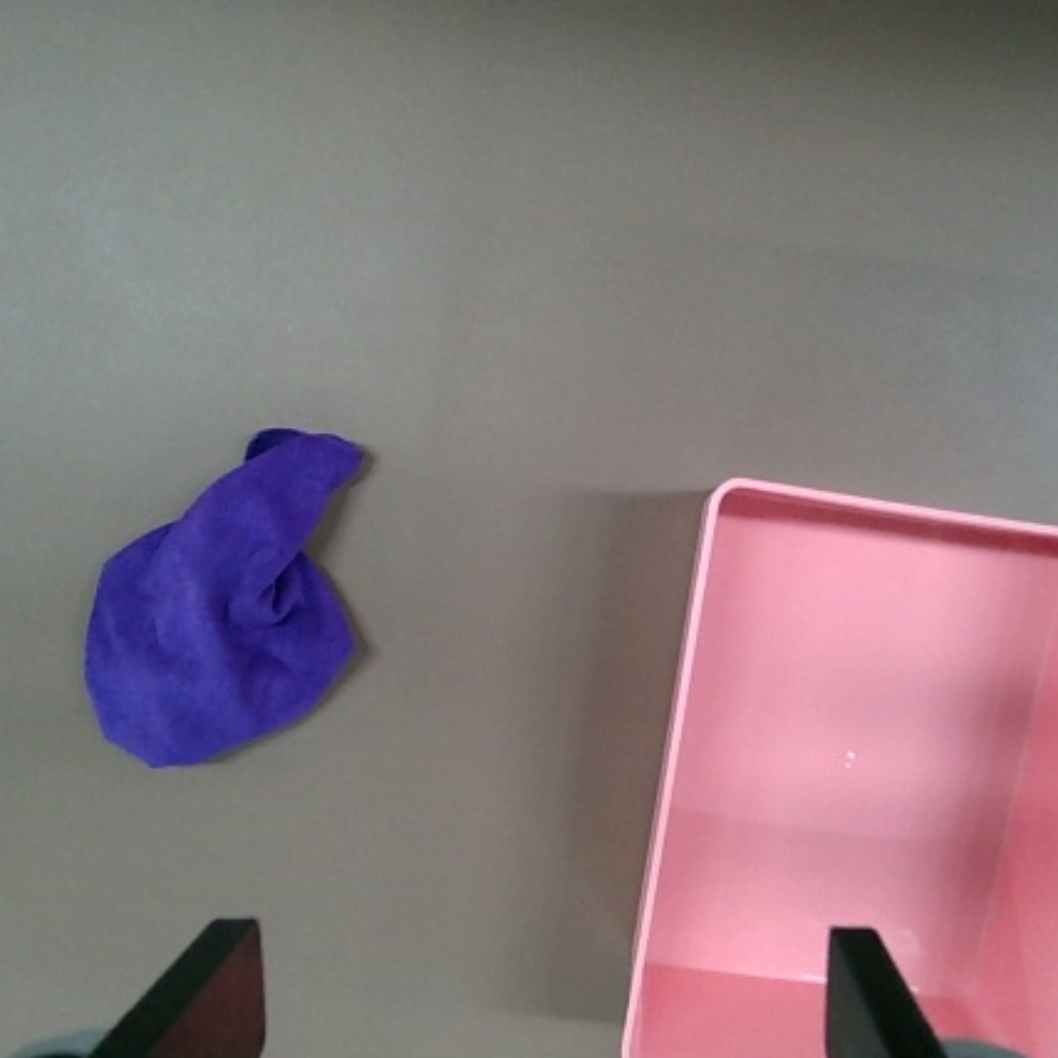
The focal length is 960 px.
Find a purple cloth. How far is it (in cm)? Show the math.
Position in the image: (219, 630)
Endpoints: (213, 755), (228, 475)
Span in pixels = √((228 - 213)² + (755 - 475)²) = 280 px
True span ≈ 16.3 cm
Depth = focal length × true span / span in pixels = 960 × 16.3 / 280 = 55.9 cm
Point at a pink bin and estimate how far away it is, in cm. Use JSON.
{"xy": [918, 690], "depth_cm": 58.0}
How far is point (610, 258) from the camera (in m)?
0.537
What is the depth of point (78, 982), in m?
0.599
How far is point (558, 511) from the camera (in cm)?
55.9
